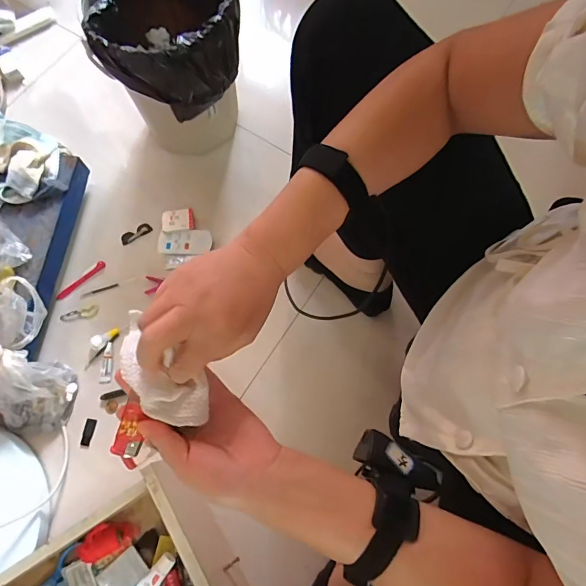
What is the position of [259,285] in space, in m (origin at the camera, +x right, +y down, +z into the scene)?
(-0.026, -0.006, 0.323)

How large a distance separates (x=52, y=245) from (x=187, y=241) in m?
0.233

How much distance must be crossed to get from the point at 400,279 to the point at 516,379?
29.4 centimetres

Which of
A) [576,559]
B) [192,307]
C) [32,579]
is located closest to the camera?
[576,559]

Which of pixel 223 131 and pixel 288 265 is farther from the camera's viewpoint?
pixel 223 131

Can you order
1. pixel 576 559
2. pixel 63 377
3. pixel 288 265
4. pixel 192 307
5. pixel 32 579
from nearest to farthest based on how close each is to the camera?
1. pixel 576 559
2. pixel 192 307
3. pixel 288 265
4. pixel 32 579
5. pixel 63 377

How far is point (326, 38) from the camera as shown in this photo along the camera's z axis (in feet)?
1.268

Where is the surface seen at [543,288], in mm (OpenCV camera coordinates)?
(156, -3, 254)

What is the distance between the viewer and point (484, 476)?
34.3 centimetres

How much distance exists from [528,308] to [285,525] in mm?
234

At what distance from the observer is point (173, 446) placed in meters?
0.322

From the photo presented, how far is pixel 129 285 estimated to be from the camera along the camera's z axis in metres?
0.756

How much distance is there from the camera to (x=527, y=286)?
0.899 feet

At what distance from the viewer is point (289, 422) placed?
2.501 ft

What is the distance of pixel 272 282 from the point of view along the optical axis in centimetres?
33.2

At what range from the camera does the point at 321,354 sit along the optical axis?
2.519 feet

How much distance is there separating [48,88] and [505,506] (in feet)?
3.759

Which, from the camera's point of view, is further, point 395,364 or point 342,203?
point 395,364

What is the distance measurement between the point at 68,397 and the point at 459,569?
0.640m

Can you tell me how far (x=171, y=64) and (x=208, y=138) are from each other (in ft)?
0.719

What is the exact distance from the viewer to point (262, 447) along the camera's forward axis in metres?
0.331

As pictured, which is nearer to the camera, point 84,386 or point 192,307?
point 192,307

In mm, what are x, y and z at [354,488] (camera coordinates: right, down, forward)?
(49, 157, 329)
